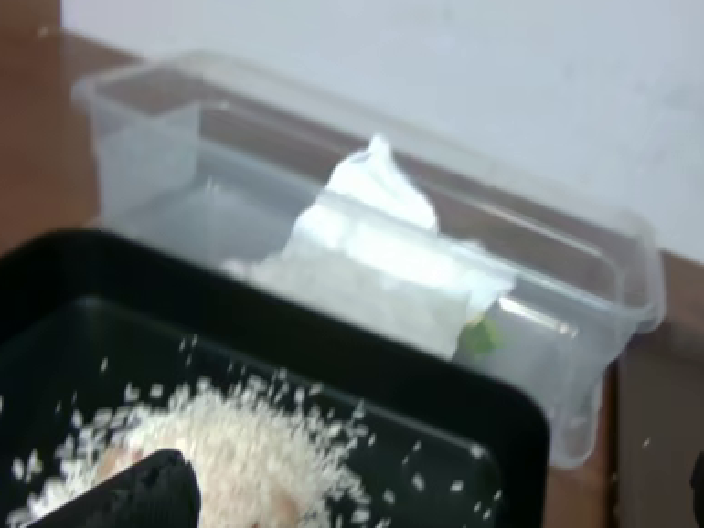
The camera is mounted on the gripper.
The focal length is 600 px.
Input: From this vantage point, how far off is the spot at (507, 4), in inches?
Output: about 20.6 in
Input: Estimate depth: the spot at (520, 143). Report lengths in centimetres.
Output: about 57.2 cm
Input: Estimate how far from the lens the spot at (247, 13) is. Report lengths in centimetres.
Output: about 62.4 cm
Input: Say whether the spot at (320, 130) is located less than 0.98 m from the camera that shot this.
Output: yes
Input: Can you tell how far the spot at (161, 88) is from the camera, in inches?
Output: about 15.1 in
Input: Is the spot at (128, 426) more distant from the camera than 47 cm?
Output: no
